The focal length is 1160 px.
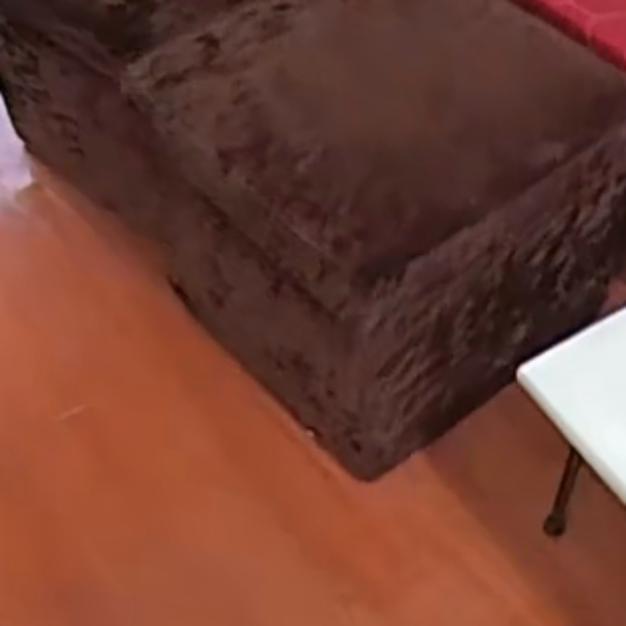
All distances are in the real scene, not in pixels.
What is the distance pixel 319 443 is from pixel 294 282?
0.255m

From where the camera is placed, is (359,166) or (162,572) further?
(162,572)

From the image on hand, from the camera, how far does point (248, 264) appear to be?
121.3 cm

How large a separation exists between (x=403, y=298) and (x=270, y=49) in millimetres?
324

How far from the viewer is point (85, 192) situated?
5.339 ft

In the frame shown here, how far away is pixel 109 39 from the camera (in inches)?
49.85

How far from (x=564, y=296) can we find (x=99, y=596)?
614 mm

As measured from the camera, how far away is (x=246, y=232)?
1.178 metres

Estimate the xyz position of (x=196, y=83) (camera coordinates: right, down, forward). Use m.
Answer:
(-0.120, -0.236, 1.192)

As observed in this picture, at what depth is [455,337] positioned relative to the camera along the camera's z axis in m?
1.175

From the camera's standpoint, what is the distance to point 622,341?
3.419 ft

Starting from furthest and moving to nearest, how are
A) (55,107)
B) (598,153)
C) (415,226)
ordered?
1. (55,107)
2. (598,153)
3. (415,226)

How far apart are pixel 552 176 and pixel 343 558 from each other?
0.475 meters

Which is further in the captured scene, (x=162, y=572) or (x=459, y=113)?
(x=162, y=572)

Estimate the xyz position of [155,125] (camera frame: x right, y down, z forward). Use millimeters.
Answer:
(-160, -192, 1189)

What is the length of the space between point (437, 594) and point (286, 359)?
0.994 ft

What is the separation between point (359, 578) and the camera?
1266 millimetres

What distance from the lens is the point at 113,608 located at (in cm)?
123.7

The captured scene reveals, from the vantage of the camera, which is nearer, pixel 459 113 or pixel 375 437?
pixel 459 113

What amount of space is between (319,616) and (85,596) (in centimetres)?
24.9

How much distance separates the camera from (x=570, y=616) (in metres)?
1.224

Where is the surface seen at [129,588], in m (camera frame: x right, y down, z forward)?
(-0.195, 0.295, 1.248)

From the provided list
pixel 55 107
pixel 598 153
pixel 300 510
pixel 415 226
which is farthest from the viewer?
pixel 55 107
